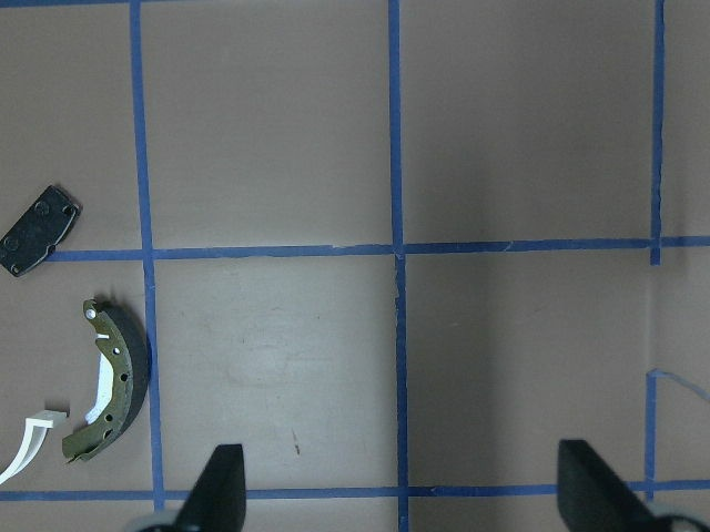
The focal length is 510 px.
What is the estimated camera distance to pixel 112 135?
0.481 metres

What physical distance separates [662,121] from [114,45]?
0.513 metres

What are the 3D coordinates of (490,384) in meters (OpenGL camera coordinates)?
(0.128, -0.112, -0.496)

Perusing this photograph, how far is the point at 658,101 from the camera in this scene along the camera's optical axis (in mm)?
476

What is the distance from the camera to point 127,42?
47.5 centimetres

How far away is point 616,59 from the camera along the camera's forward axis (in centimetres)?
47.4

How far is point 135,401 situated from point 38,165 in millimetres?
241

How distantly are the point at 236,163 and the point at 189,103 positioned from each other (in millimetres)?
70

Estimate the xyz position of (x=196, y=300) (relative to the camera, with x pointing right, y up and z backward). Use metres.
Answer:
(-0.154, -0.032, -0.492)

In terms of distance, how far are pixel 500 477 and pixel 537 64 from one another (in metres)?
0.394

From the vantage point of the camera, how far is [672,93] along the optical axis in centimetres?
47.5

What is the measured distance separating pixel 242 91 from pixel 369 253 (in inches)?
7.54

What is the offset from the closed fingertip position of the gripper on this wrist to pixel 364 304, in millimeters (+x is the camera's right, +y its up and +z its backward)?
(-6, 23, -331)

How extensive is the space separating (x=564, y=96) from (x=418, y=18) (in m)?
0.153

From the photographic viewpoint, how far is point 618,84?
1.559 feet

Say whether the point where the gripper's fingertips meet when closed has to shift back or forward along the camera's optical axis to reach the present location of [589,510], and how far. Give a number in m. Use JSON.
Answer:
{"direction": "back", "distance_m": 0.035}

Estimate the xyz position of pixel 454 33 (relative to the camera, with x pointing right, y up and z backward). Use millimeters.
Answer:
(88, 215, -472)

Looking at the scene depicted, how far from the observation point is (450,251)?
48.7 centimetres

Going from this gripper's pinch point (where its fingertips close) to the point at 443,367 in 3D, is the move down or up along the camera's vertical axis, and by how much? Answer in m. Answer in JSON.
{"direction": "down", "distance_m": 0.038}

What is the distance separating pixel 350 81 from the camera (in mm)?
476

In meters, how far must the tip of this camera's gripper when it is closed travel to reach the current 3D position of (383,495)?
0.382

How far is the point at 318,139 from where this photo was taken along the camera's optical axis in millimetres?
480
